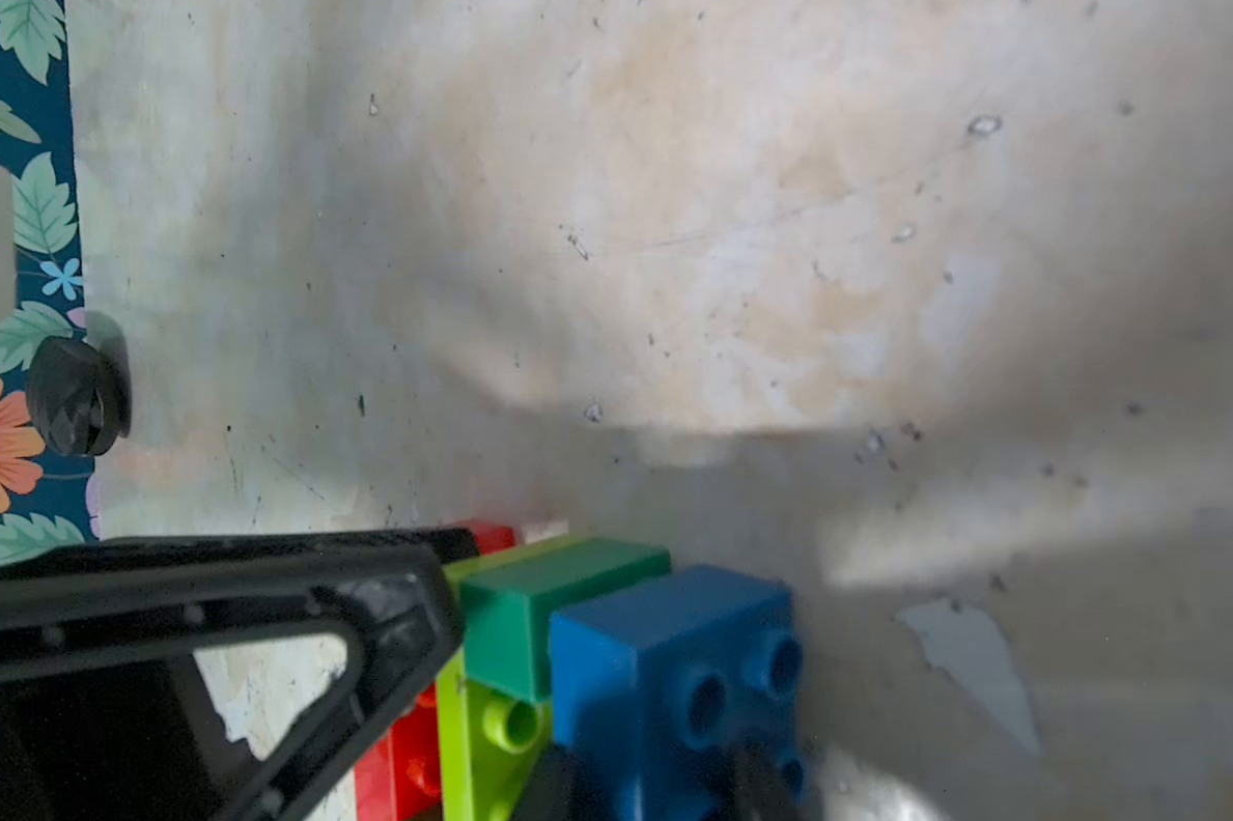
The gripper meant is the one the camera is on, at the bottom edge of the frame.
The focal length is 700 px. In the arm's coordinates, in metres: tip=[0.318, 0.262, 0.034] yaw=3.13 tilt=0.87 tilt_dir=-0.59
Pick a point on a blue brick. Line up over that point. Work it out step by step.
Blue brick: pixel (681, 652)
Going straight down, the gripper lands at: (638, 782)
Gap right in the picture ≈ 0.008 m
Gap up in the picture ≈ 0.019 m
Picture right, in the arm's axes = (cos(yaw), sin(yaw)) = (cos(3.13), sin(3.13)) = (-1.000, 0.012)
Picture up, in the arm's axes = (-sin(yaw), cos(yaw)) = (-0.012, -1.000)
Move = gap right × picture right + gap up × picture up = 0.008 × (-1.000, 0.012) + 0.019 × (-0.012, -1.000) = (-0.008, -0.019) m
New position = tip + move = (0.318, 0.262) + (-0.008, -0.019) = (0.310, 0.243) m
Distance to move = √((-0.008)² + (-0.019)²) = 0.021 m
Already lined up (within 0.02 m)? 0.021 ≥ 0.02, so no
